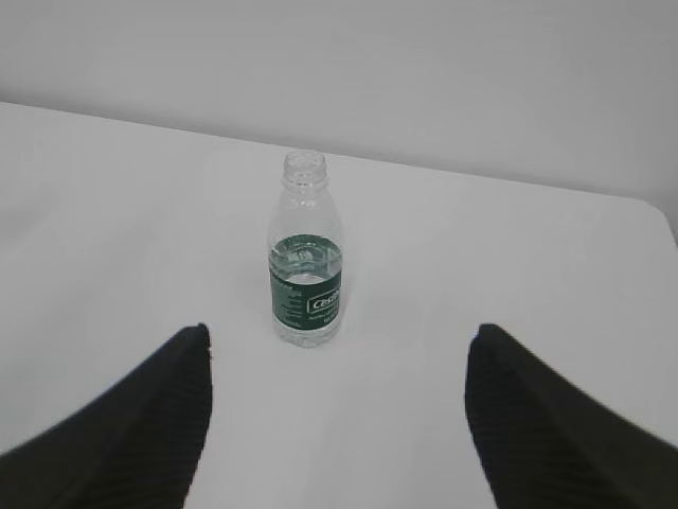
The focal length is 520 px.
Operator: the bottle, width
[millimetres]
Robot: 57mm
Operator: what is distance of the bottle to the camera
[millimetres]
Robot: 387mm
